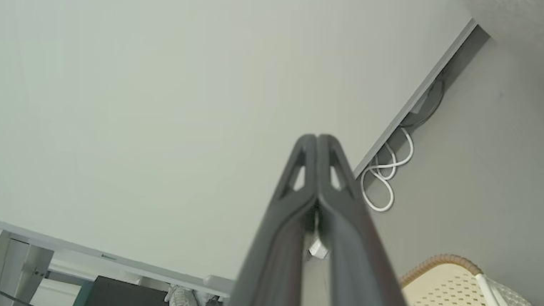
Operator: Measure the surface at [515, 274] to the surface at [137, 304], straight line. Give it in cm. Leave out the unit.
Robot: 188.4
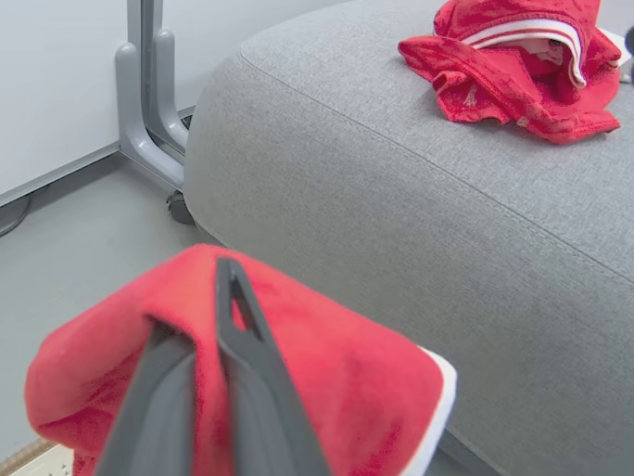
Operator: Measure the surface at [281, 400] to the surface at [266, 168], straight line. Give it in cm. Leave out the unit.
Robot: 41.1
